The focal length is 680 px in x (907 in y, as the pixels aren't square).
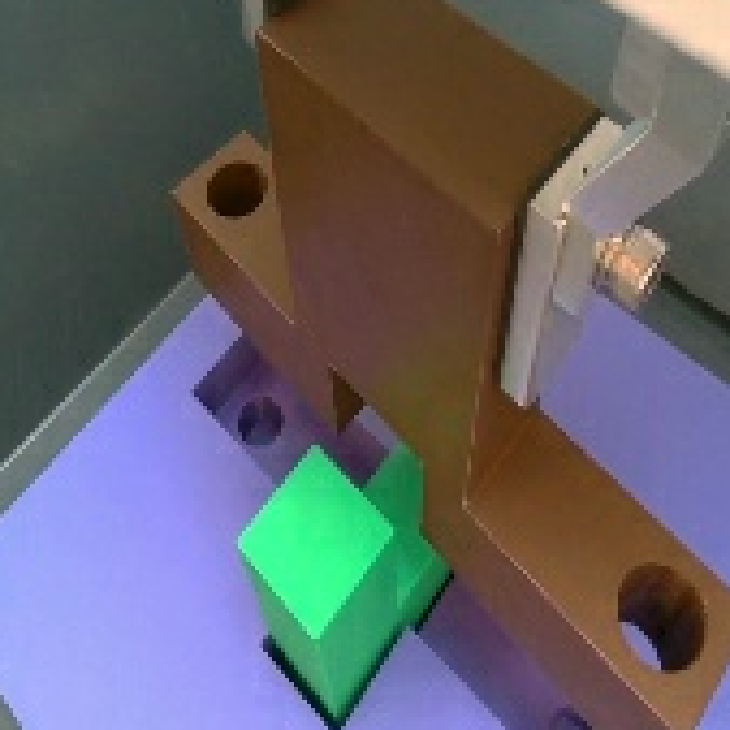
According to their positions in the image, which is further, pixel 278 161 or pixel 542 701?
pixel 542 701

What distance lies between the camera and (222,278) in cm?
21.8

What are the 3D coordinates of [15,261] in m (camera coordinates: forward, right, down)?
(0.296, -0.153, -0.034)

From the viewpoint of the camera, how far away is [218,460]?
249 mm

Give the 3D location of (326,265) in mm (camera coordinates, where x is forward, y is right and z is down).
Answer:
(156, -9, -17)

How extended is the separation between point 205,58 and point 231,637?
8.61 inches

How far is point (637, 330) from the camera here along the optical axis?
266 mm

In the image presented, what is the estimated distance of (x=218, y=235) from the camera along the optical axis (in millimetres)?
207

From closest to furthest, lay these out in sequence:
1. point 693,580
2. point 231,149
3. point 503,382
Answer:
point 503,382 → point 693,580 → point 231,149

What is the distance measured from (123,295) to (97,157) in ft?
0.176

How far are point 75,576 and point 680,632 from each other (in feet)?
0.623

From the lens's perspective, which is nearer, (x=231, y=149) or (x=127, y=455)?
(x=231, y=149)

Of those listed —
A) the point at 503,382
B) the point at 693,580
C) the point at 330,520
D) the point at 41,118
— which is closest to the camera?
the point at 503,382

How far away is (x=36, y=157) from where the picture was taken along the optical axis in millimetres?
292

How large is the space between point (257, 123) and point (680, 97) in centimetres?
30.9

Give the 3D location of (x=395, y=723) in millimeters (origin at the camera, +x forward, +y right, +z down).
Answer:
(205, 9, 83)

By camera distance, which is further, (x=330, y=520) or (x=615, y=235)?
(x=330, y=520)

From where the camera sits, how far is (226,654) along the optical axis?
217 millimetres

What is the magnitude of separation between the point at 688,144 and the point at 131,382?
0.734ft

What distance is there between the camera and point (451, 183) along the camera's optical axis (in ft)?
0.362

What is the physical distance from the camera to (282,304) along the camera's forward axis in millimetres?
194

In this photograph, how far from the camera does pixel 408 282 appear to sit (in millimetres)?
132

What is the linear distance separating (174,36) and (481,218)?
0.855 feet
